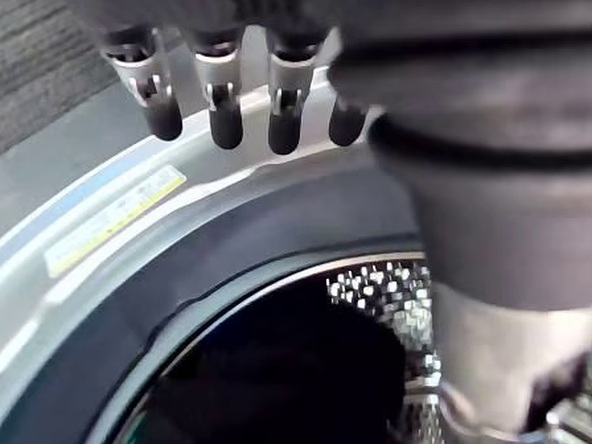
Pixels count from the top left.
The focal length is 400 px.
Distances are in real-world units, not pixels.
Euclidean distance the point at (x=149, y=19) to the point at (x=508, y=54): 2 inches
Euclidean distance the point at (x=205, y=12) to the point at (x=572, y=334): 3 inches
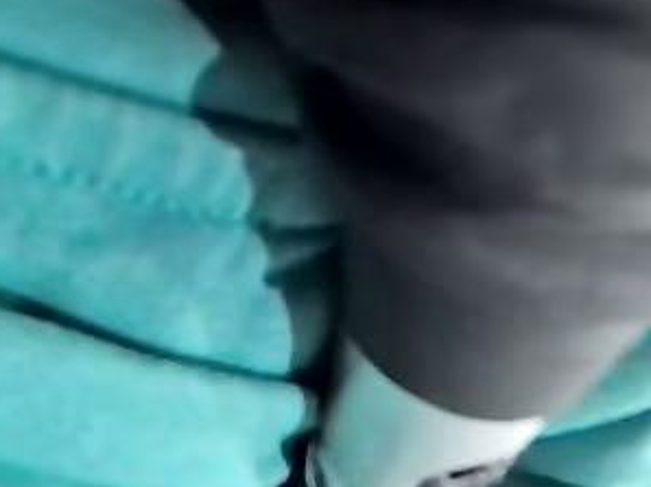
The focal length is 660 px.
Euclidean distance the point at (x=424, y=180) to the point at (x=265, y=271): 1 inch
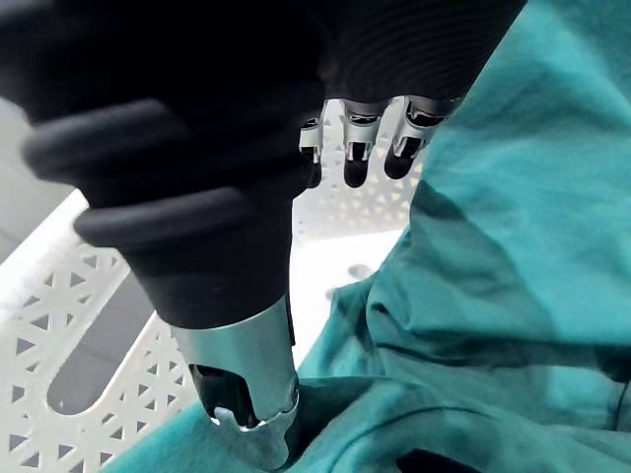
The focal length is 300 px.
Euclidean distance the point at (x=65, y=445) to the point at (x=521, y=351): 8 inches
